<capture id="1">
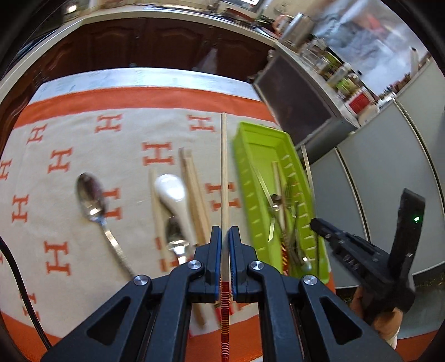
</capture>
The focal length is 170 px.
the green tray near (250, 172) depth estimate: 0.26 m.
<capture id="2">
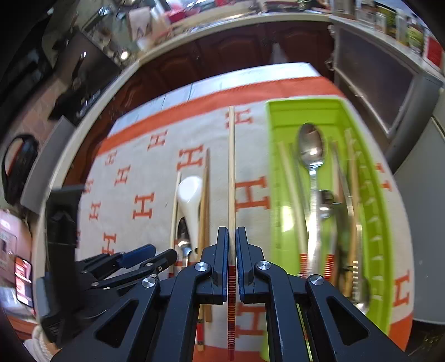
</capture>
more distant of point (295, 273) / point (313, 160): Point (313, 160).
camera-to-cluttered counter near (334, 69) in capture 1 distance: 0.63 m.
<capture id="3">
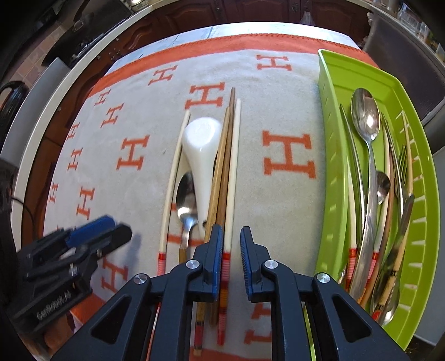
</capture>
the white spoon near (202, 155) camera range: 0.14 m.
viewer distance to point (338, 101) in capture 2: 0.19 m.
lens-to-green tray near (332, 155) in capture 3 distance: 0.11 m.
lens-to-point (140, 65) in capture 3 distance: 0.26 m.
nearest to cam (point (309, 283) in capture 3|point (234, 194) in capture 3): Point (309, 283) in capture 3.
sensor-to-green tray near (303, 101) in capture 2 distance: 0.21 m.
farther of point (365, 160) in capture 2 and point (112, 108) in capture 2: Point (112, 108) in capture 2.
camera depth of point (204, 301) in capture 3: 0.06 m.
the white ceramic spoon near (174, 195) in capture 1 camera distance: 0.22 m.
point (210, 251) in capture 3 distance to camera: 0.09 m.
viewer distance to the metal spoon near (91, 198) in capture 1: 0.17 m.
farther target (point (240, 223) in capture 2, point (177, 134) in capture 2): Point (177, 134) in capture 2.
